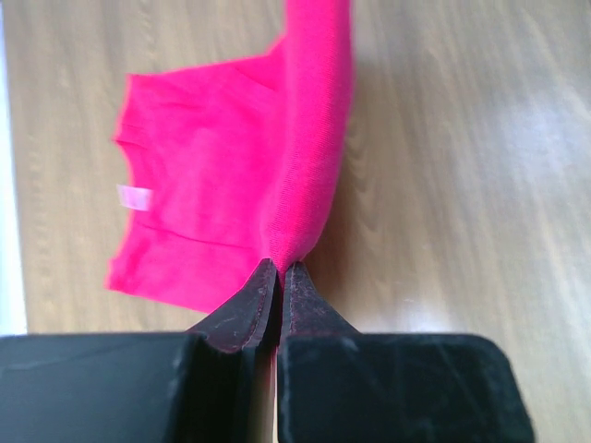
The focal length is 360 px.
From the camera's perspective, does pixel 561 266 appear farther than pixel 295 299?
Yes

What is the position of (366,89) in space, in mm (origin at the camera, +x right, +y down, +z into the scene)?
(61, -123, 322)

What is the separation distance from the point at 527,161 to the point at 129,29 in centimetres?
46.8

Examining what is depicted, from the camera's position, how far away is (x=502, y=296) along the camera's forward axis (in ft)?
0.89

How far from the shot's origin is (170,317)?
40.0 cm

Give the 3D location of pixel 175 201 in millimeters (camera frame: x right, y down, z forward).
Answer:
(-131, -27, 388)

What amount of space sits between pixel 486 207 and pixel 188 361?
0.29 meters

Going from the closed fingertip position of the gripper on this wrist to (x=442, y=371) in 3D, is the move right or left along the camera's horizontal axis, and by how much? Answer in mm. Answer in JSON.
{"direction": "right", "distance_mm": 19}

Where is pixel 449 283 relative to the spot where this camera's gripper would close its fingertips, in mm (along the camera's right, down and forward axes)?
(126, 29, 137)

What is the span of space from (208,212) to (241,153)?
0.07 metres

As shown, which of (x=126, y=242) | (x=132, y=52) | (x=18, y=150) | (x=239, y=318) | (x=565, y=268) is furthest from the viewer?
(x=18, y=150)

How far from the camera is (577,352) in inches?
9.89

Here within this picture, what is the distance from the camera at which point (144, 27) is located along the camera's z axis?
43.8 centimetres

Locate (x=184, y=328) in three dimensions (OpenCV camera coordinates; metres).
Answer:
(-0.124, 0.110, 0.392)

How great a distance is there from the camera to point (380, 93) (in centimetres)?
31.7

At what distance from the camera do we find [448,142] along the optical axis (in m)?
0.29

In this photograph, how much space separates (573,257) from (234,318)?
0.888 feet

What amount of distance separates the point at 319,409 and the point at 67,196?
55.2 cm

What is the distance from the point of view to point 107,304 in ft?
1.45

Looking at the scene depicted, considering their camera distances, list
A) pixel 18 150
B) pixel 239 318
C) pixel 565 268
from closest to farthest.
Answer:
pixel 239 318 → pixel 565 268 → pixel 18 150

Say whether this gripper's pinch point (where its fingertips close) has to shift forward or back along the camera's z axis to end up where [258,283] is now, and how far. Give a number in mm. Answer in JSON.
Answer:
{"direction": "back", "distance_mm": 36}

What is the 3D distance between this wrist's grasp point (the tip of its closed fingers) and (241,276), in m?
0.21

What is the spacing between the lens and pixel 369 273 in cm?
31.3

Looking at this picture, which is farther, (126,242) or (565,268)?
(126,242)

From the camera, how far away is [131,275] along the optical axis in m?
0.39

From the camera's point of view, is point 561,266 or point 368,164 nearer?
point 561,266

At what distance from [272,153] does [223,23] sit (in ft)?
0.55
